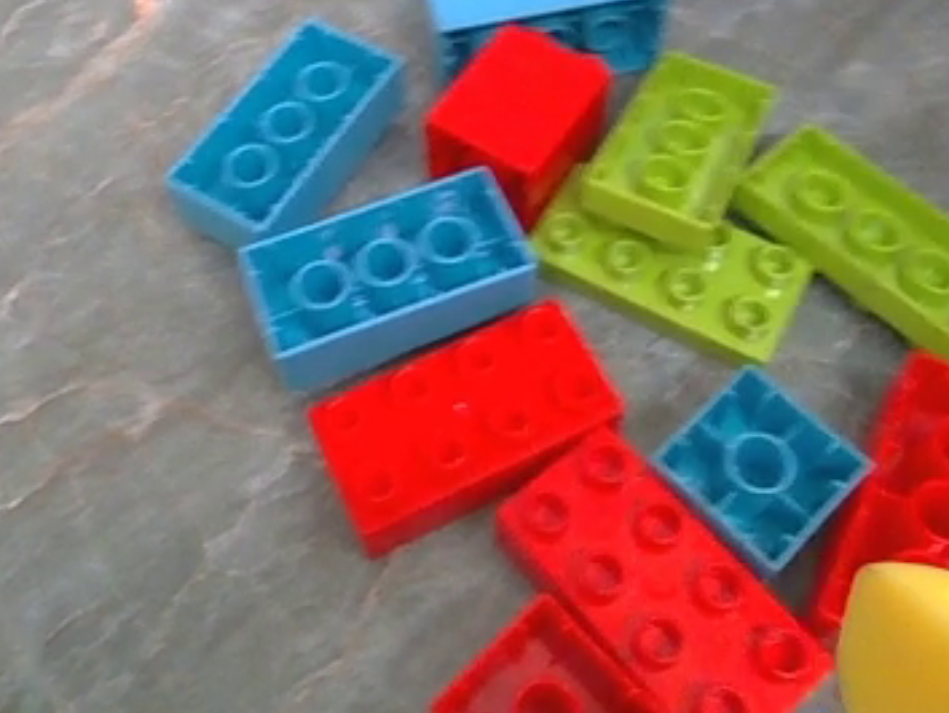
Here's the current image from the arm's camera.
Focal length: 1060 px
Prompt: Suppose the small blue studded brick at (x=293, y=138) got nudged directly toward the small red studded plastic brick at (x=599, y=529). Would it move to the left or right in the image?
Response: right

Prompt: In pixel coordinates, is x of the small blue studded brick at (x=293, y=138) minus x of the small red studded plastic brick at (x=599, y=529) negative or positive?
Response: negative

